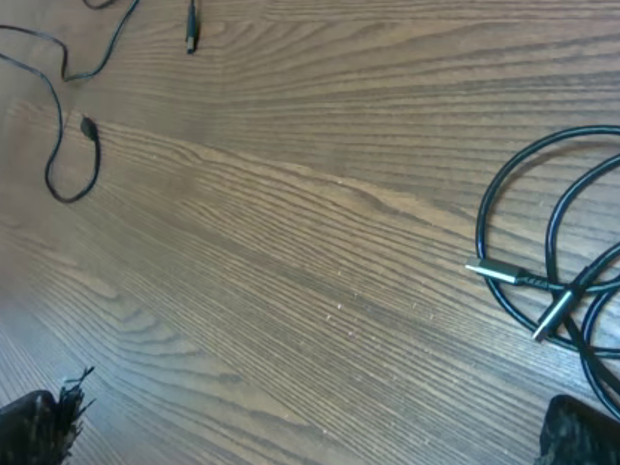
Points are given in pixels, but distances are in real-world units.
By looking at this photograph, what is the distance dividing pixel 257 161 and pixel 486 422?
25.6 cm

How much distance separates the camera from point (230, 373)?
36.5 centimetres

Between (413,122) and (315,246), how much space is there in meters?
0.108

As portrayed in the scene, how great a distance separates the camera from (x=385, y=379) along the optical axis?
0.958 feet

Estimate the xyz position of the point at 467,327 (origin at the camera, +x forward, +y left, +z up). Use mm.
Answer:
(270, -88, -53)

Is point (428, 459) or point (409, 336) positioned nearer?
point (428, 459)

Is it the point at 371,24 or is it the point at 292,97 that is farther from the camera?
the point at 292,97

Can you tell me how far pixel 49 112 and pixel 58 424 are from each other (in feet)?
2.236

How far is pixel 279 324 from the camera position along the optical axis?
349 millimetres

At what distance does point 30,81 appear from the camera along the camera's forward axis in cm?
73.2

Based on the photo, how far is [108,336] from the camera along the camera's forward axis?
468mm

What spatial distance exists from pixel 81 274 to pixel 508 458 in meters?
0.452

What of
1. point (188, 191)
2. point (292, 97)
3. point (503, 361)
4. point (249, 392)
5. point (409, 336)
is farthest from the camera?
point (188, 191)

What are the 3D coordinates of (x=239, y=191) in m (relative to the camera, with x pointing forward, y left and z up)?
(0.406, 0.059, 0.034)

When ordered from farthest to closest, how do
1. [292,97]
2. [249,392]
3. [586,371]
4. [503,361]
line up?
[292,97]
[249,392]
[503,361]
[586,371]

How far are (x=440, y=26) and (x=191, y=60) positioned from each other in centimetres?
26.8

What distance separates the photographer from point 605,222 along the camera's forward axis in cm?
24.2

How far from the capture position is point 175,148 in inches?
18.62

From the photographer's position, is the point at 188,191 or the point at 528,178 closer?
the point at 528,178

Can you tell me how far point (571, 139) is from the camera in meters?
0.261

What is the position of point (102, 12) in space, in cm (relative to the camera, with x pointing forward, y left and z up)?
(63.9, 27.4, 29.0)

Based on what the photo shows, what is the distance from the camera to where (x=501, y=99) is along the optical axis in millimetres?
289

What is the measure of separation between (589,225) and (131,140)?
444mm
